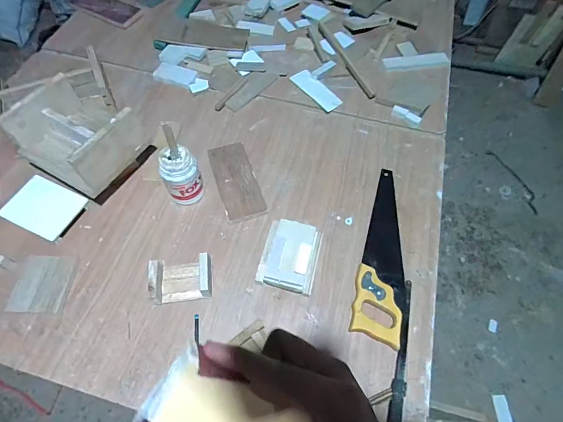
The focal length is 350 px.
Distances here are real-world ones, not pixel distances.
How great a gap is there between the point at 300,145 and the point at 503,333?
1.16 meters

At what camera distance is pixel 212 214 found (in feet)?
2.58

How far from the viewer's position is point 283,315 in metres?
0.69

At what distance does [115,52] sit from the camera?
1.02 meters

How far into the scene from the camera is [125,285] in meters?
0.71

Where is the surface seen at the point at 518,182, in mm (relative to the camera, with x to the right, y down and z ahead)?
(1154, -138, 1717)

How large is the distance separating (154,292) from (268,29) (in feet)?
2.82

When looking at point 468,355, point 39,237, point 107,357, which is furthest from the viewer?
point 468,355

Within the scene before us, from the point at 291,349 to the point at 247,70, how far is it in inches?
35.96

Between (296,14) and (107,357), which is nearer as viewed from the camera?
(107,357)

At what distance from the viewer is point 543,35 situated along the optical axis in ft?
5.64

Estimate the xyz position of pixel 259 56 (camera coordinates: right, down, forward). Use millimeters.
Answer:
(-64, -450, 1026)

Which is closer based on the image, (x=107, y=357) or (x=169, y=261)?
(x=107, y=357)

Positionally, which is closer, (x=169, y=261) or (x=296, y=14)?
(x=169, y=261)

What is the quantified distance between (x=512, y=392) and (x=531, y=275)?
19.56 inches

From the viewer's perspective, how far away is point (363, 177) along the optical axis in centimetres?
84.6

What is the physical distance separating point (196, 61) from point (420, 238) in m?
0.77

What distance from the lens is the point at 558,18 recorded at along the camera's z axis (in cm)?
164.5

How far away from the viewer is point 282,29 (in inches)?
42.95

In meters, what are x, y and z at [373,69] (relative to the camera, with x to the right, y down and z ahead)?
(0.262, -0.404, 1.007)

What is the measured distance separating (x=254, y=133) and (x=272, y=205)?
8.51 inches

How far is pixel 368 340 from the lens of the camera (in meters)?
0.66

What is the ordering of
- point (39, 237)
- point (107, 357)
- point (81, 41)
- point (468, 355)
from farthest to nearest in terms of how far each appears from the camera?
point (468, 355), point (81, 41), point (39, 237), point (107, 357)
